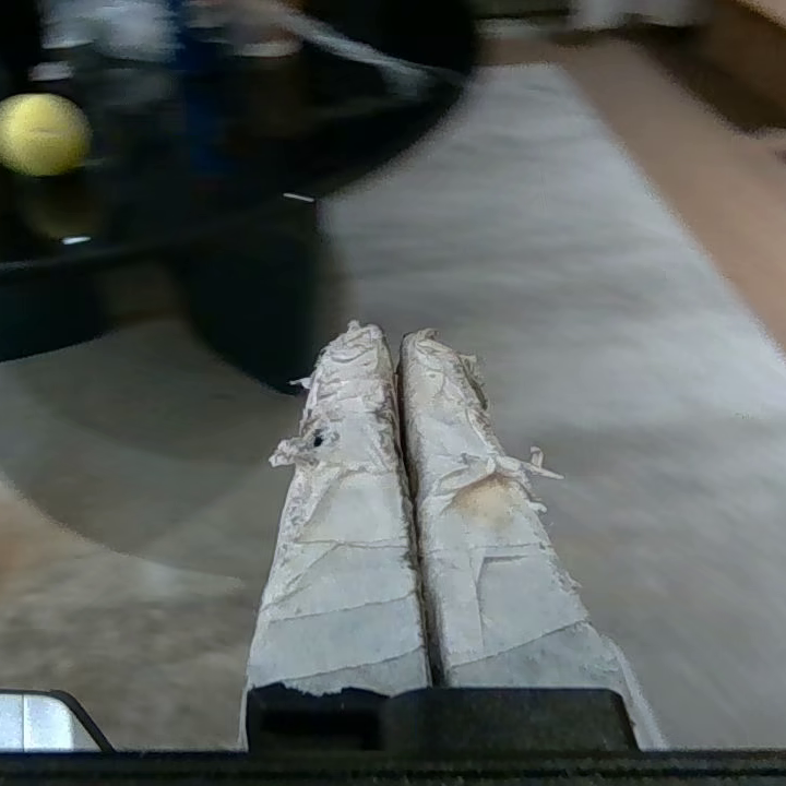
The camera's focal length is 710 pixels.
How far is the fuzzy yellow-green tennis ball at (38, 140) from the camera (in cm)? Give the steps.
Actual size ≈ 6.5 cm
Edges: (38, 94), (38, 176)
Size in pixels = 176 - 94 = 82 px
Distance = focal length * actual size / size in pixels = 710 * 6.5 / 82 = 56.3 cm
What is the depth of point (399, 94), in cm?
69.6
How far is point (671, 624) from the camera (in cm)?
74.7
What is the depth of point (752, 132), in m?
1.475
